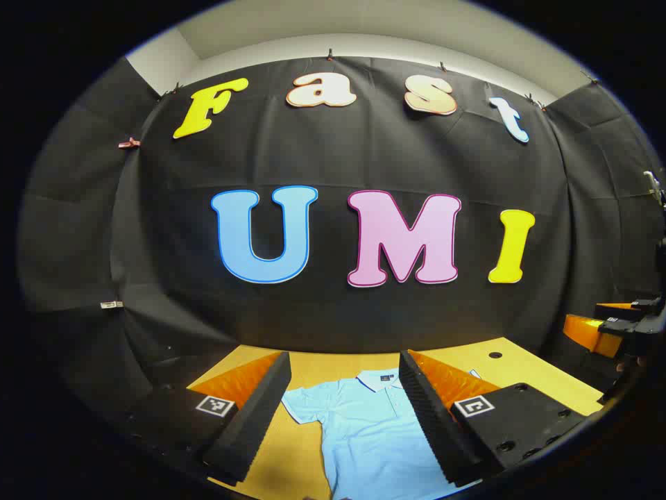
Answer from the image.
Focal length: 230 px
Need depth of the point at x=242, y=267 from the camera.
63.9 centimetres
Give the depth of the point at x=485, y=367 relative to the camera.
48.0 centimetres
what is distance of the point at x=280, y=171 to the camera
61.1 centimetres
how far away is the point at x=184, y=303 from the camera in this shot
65.6 centimetres
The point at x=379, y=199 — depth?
60.1 centimetres
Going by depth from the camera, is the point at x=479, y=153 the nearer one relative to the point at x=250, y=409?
no
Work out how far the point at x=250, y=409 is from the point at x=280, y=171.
65.2 centimetres
